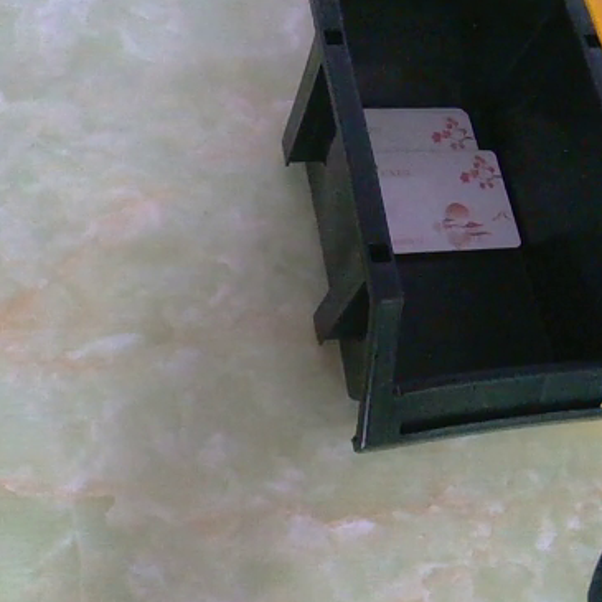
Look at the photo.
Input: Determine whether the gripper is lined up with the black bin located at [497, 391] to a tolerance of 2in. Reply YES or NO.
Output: NO
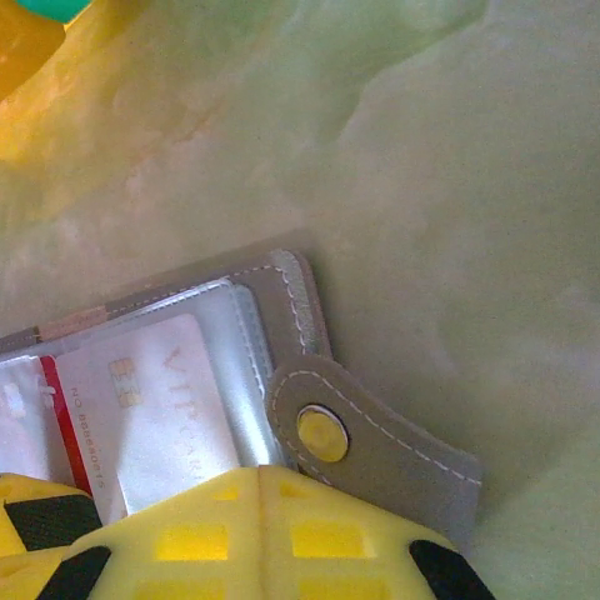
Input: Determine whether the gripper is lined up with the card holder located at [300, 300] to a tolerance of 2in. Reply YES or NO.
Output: YES
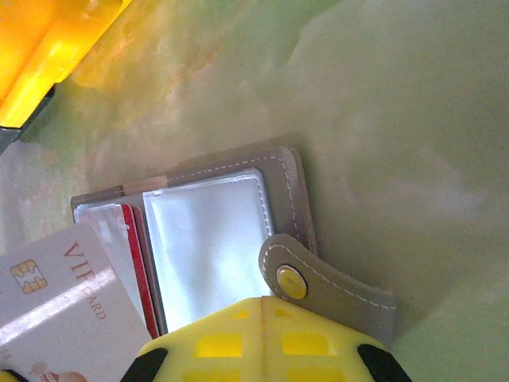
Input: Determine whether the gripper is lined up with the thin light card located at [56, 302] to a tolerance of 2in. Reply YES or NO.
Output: NO
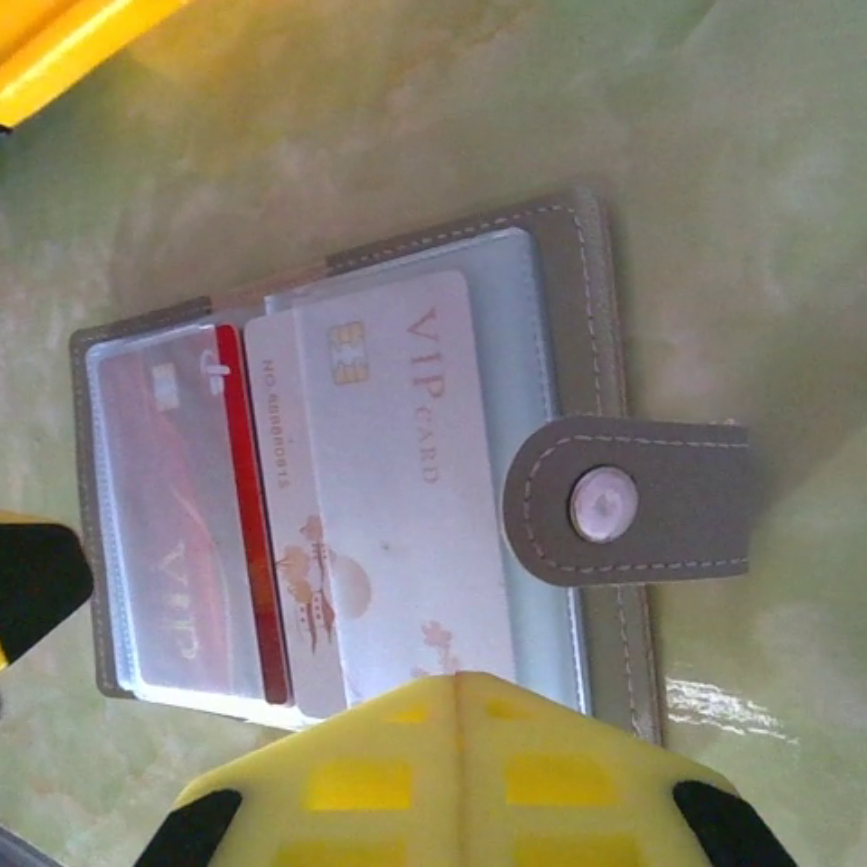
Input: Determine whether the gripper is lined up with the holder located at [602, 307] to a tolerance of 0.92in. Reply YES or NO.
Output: NO
